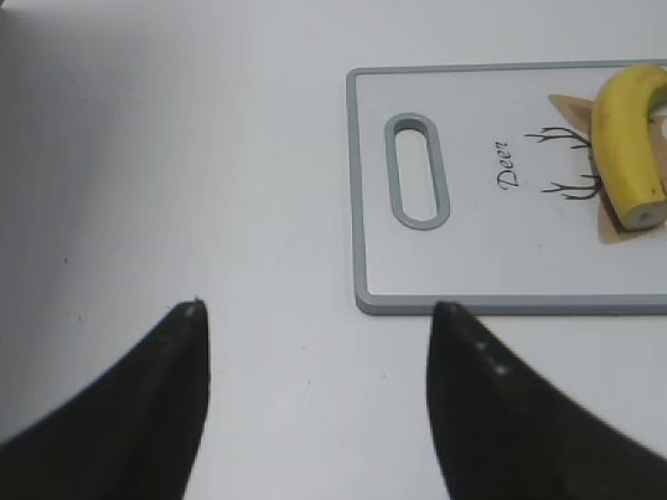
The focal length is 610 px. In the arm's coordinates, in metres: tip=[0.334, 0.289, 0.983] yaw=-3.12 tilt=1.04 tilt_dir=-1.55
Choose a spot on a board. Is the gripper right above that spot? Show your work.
Board: pixel (451, 268)
Spot straight below the gripper: below the picture
Gap right in the picture ≈ 0.093 m
Gap up in the picture ≈ 0.157 m
Picture right, in the arm's axes = (cos(yaw), sin(yaw)) = (cos(-3.12), sin(-3.12)) = (-1.000, -0.022)
Picture up, in the arm's axes = (-sin(yaw), cos(yaw)) = (0.022, -1.000)
Move = gap right × picture right + gap up × picture up = 0.093 × (-1.000, -0.022) + 0.157 × (0.022, -1.000) = (-0.090, -0.159) m
Goal = tip + move = (0.334, 0.289) + (-0.090, -0.159) = (0.244, 0.130) m
Distance to move = √((-0.090)² + (-0.159)²) = 0.183 m
Lined up (within 0.02 m)? 0.183 ≥ 0.02, so no
